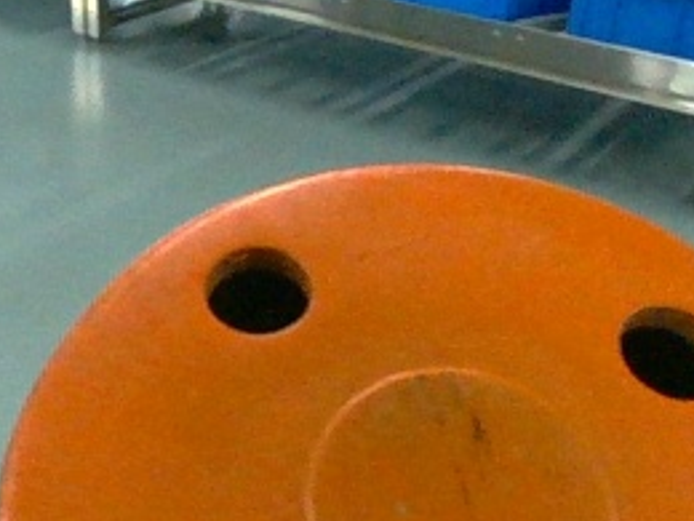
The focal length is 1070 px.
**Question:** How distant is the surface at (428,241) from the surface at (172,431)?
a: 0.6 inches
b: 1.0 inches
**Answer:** b

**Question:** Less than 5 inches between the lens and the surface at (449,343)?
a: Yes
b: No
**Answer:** a

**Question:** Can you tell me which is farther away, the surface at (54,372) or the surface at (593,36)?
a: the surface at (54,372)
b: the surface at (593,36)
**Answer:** b

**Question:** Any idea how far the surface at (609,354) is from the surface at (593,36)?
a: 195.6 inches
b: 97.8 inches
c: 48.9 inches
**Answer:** b

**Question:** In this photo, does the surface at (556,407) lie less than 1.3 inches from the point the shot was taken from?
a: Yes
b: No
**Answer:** b

